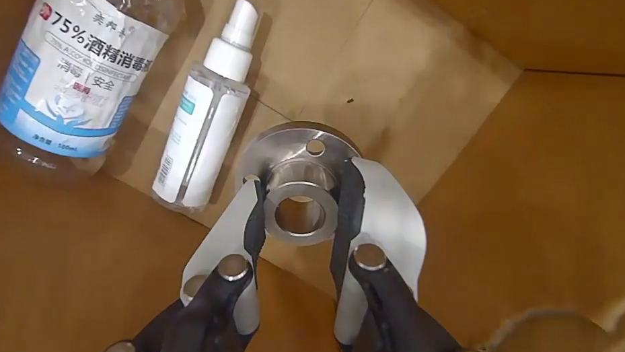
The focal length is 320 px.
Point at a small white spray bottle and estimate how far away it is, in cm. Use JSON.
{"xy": [209, 112], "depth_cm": 19.7}
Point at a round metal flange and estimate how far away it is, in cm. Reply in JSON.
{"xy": [290, 151], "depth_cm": 13.0}
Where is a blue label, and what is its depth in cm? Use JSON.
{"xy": [81, 66], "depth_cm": 16.2}
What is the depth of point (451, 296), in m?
0.165
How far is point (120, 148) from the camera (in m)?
0.237
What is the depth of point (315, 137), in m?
0.128
